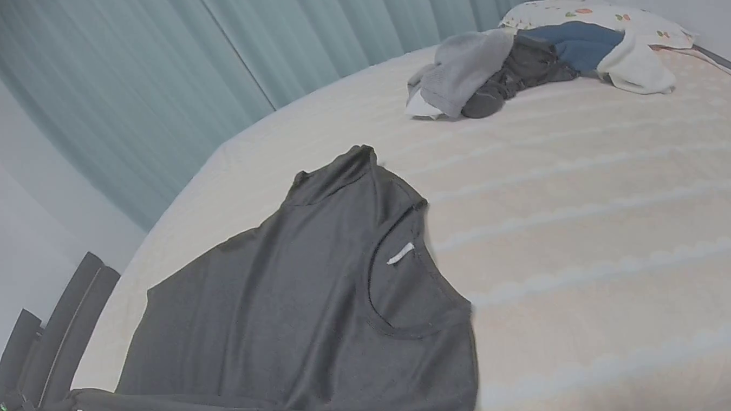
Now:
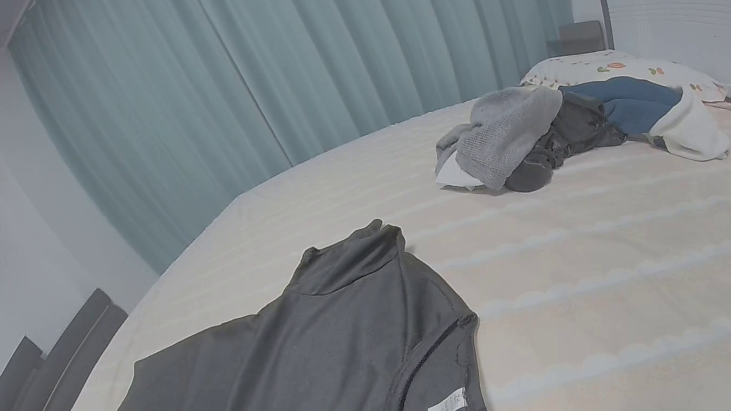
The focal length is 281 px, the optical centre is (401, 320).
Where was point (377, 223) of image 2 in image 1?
[355, 147]
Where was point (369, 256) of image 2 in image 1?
[349, 170]
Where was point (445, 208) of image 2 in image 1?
[412, 134]
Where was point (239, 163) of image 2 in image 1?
[220, 113]
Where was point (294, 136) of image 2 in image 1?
[277, 85]
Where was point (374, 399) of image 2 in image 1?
[353, 260]
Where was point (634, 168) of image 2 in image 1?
[577, 98]
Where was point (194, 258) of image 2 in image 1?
[188, 203]
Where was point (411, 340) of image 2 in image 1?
[379, 221]
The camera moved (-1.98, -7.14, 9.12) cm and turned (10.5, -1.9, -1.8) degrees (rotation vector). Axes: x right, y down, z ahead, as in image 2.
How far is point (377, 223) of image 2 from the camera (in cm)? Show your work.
Same point in image 1: (355, 147)
Lens distortion: too large to triangulate
Estimated depth ≈ 38.4 cm
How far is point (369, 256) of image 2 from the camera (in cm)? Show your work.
Same point in image 1: (349, 170)
Lens distortion: too large to triangulate
Estimated depth ≈ 31.4 cm
